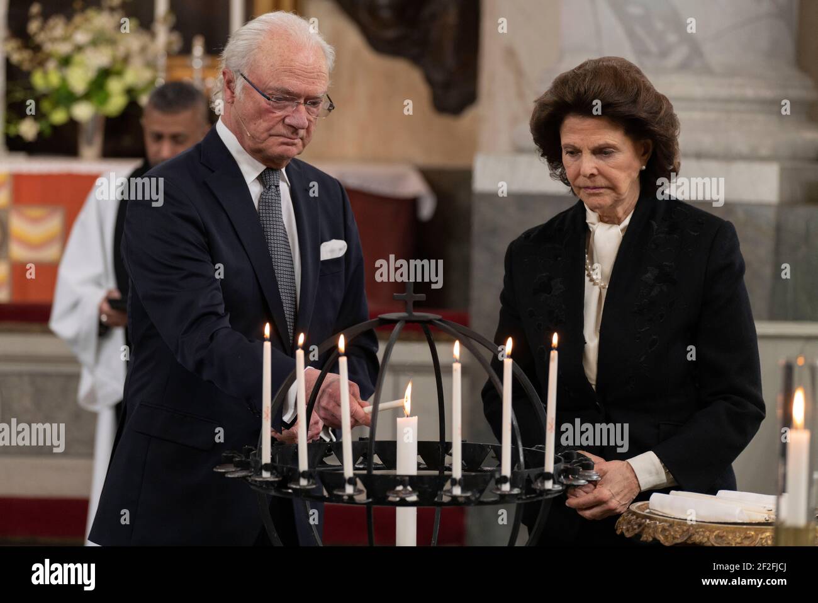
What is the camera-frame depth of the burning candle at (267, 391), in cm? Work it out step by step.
Edges: (266, 323), (266, 479)
Real span across the view ≈ 25.2 cm
Span in pixels = 479 - 323 = 156 px
Focal length ≈ 2420 px
Depth = focal length * real span / span in pixels = 2420 * 25.2 / 156 = 390.9 cm
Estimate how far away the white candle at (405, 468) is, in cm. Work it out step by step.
Edges: (408, 382), (406, 546)
Real span across the view ≈ 27.6 cm
Span in pixels = sqrt((408 - 406)^2 + (546 - 382)^2) = 164 px
Depth = focal length * real span / span in pixels = 2420 * 27.6 / 164 = 407.3 cm
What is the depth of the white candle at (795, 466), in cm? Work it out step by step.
Edges: (800, 387), (793, 527)
Real span across the view ≈ 16.6 cm
Span in pixels = sqrt((800 - 793)^2 + (527 - 387)^2) = 140 px
Depth = focal length * real span / span in pixels = 2420 * 16.6 / 140 = 286.9 cm
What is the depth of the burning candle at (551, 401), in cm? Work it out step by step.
Edges: (552, 336), (549, 490)
Real span across the view ≈ 24.4 cm
Span in pixels = sqrt((552 - 549)^2 + (490 - 336)^2) = 154 px
Depth = focal length * real span / span in pixels = 2420 * 24.4 / 154 = 383.4 cm
